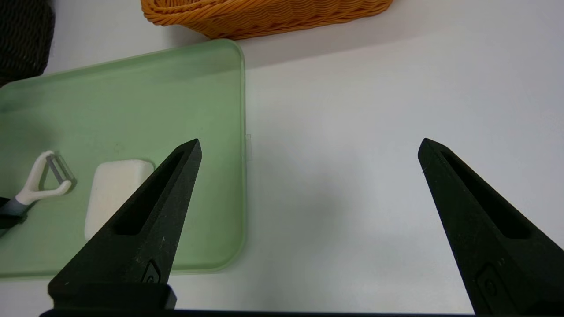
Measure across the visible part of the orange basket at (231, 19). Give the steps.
Actual size: about 22.3 cm
Opposite edges: (148, 19), (353, 19)
Apparent size = 353 - 148 = 205 px
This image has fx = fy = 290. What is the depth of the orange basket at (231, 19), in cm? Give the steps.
Depth = focal length * actual size / apparent size = 290 * 22.3 / 205 = 31.5 cm
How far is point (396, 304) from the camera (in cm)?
23.9
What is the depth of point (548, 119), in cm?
25.9
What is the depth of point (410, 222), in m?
0.256
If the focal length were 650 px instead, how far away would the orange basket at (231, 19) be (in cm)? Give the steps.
Depth = focal length * actual size / apparent size = 650 * 22.3 / 205 = 70.7 cm
